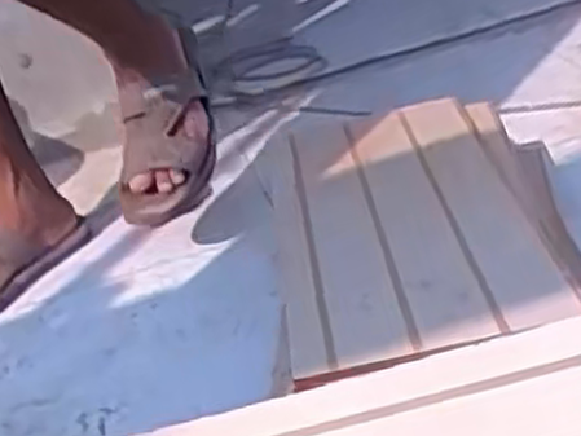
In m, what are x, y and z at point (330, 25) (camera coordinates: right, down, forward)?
(0.088, -0.429, 2.312)

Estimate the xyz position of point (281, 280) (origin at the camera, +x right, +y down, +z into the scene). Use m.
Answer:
(-0.010, 0.068, 1.134)

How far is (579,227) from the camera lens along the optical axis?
1.10m

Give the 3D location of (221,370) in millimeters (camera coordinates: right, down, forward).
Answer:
(-69, 152, 1033)

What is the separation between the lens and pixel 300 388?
75.9 cm

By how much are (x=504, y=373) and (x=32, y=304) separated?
71.0 centimetres

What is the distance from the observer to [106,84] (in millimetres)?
1656

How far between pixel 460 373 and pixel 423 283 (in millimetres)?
161

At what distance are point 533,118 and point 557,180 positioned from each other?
25.2 centimetres

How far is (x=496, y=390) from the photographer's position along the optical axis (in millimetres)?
733

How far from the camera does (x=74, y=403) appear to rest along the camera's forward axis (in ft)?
3.42

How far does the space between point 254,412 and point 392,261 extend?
0.769 ft

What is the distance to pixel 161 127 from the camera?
1241 millimetres

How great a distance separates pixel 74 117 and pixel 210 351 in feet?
2.78

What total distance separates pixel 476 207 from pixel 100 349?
0.45 m

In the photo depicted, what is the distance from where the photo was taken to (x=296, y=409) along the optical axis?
745mm

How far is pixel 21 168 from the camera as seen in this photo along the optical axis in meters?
1.37

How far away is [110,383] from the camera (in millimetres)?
1062
